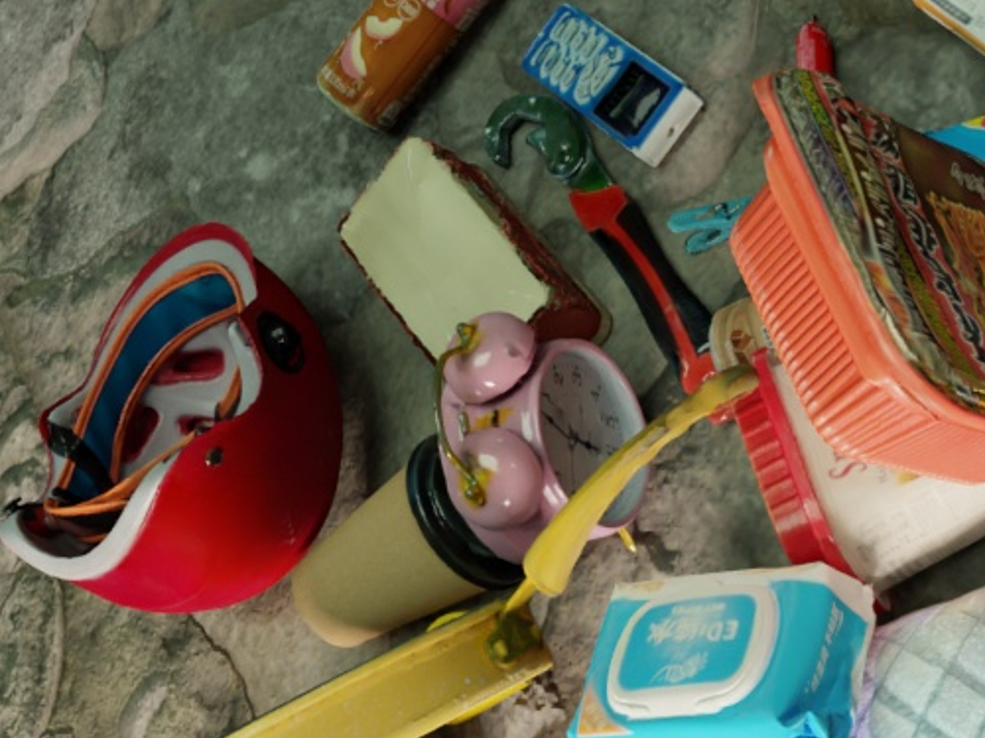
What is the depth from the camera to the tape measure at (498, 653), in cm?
98.1
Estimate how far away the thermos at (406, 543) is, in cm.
99.7
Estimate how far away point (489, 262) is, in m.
0.996
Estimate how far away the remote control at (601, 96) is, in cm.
103.9
